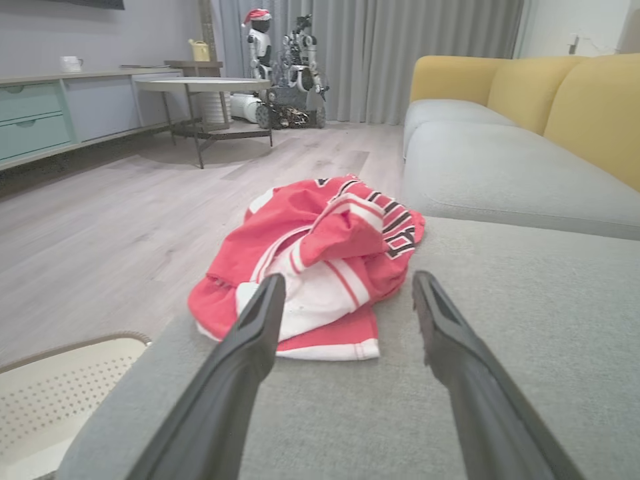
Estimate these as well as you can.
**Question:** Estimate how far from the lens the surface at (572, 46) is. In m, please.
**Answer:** 1.874 m.

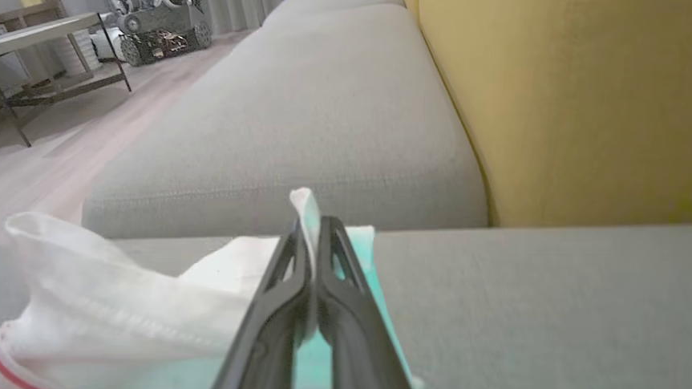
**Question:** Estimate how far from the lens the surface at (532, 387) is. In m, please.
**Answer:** 0.196 m.

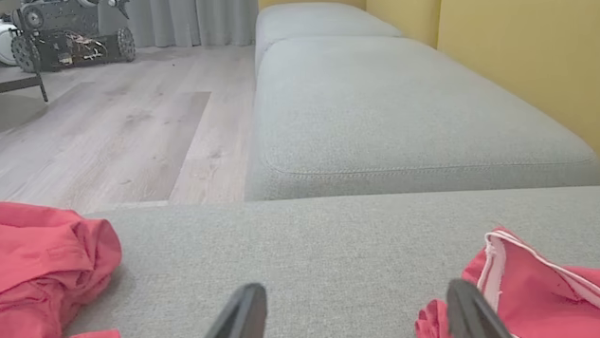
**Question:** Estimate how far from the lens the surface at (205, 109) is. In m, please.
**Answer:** 2.212 m.

